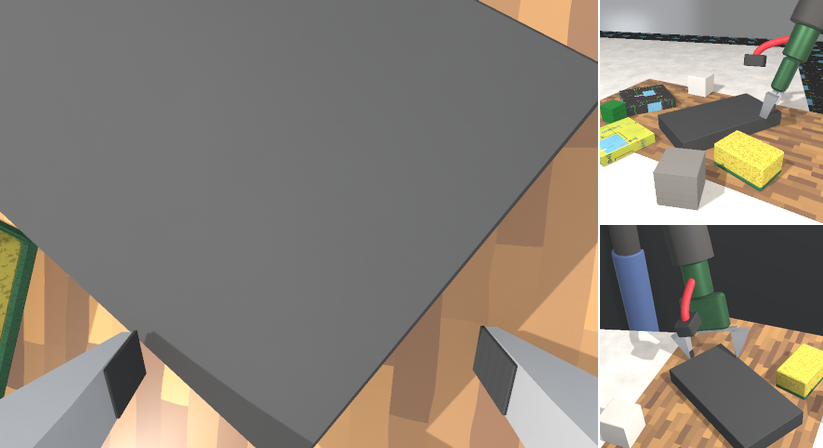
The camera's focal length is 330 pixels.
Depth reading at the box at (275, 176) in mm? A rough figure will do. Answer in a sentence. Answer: The camera is separated from the box at (275, 176) by 79 mm.
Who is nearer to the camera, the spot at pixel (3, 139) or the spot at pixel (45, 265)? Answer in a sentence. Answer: Looking at the spot at pixel (3, 139) and the spot at pixel (45, 265), the camera sits closer to the spot at pixel (3, 139).
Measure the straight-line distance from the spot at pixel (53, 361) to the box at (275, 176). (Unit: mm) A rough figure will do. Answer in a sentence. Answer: The distance of the spot at pixel (53, 361) from the box at (275, 176) is about 138 mm.
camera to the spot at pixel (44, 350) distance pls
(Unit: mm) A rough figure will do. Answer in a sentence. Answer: The spot at pixel (44, 350) is at a depth of 143 mm.
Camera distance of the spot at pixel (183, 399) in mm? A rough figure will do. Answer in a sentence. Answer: Relative to the camera, the spot at pixel (183, 399) sits at a depth of 126 mm.
